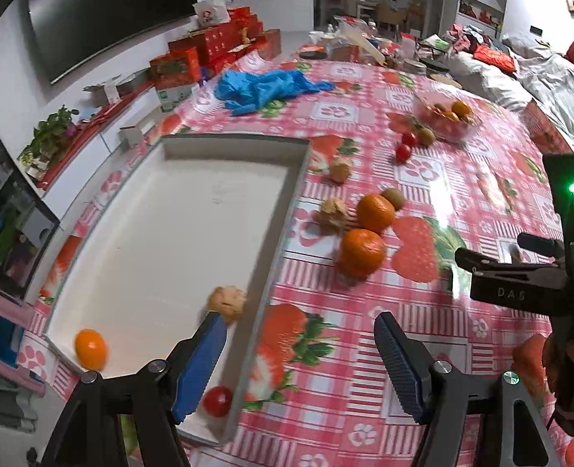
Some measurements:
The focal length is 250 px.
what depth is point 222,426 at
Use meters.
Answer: 0.14
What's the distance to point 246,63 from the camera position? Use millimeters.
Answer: 523
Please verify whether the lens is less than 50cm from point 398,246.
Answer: Yes
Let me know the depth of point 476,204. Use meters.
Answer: 0.25
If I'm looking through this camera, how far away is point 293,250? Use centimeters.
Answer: 23
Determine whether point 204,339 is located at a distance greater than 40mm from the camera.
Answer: Yes
